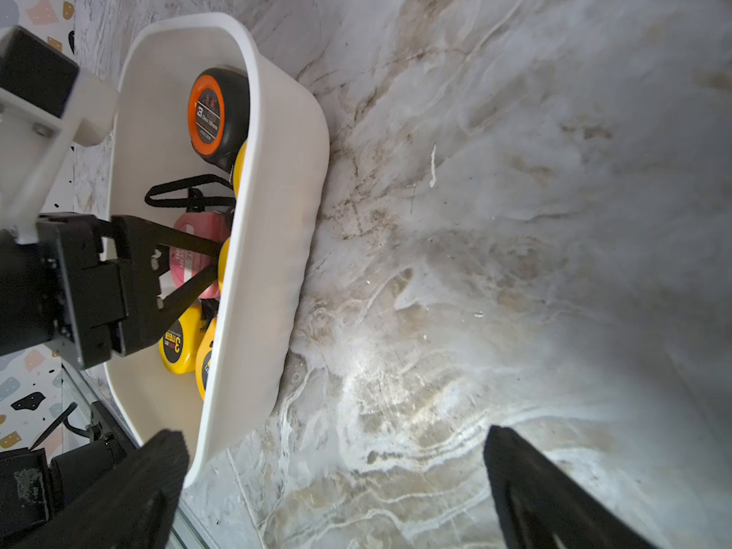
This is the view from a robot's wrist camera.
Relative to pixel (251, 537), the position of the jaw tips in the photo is higher.
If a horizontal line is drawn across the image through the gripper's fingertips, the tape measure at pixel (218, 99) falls above it.
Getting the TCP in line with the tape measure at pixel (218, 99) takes 7.2 centimeters to the left and 8.4 centimeters up.
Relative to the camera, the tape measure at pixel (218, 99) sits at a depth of 19.0 centimeters.
